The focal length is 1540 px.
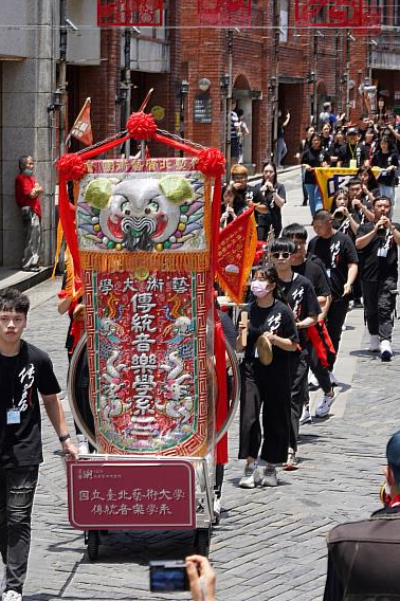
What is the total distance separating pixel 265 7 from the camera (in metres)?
45.2

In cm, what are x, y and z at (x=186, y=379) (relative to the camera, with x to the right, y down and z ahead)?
(-8, 50, 978)

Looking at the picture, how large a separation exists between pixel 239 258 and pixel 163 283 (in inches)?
39.4

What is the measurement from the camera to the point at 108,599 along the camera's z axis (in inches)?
352

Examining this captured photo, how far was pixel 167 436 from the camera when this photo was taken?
9.82 metres

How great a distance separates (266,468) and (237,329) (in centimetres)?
132

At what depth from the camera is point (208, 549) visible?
9.85 m

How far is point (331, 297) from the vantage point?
47.1 feet

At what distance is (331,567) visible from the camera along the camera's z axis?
4.99m

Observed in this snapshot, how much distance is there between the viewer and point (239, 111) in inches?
1753

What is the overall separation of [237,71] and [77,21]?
17046mm

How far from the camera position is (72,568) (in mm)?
9572

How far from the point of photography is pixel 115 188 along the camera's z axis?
9614 millimetres

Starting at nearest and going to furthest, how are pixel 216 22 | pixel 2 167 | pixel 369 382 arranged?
pixel 369 382, pixel 2 167, pixel 216 22

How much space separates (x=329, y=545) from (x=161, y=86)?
32385 mm

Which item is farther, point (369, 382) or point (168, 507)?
point (369, 382)

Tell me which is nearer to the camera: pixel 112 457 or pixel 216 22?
pixel 112 457

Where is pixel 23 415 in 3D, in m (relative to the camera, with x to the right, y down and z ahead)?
(-0.99, 0.65, 8.70)

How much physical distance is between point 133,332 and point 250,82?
35970mm

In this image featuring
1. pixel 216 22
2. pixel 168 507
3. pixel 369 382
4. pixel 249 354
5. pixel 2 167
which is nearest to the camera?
pixel 168 507

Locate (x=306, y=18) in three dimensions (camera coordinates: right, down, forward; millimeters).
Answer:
(1984, -5261, 28649)

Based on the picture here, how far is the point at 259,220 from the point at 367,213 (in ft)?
9.31
